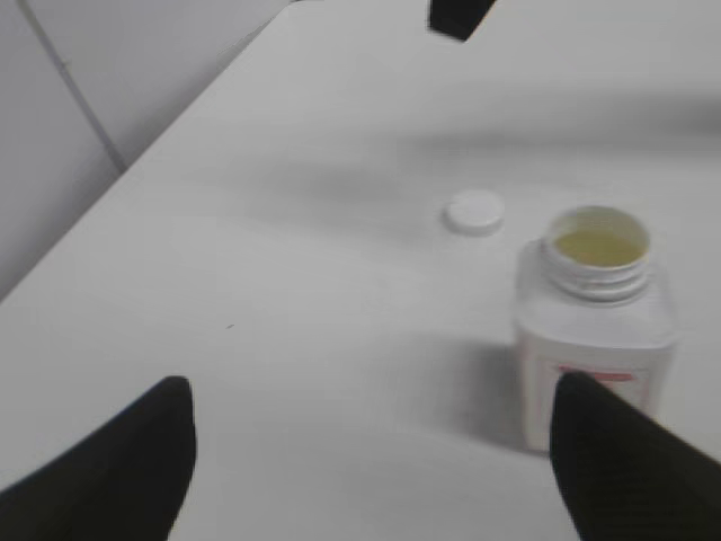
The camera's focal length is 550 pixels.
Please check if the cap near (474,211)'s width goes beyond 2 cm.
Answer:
yep
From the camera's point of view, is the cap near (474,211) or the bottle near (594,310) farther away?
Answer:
the cap
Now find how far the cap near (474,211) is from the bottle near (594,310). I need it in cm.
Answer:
about 19.1 cm
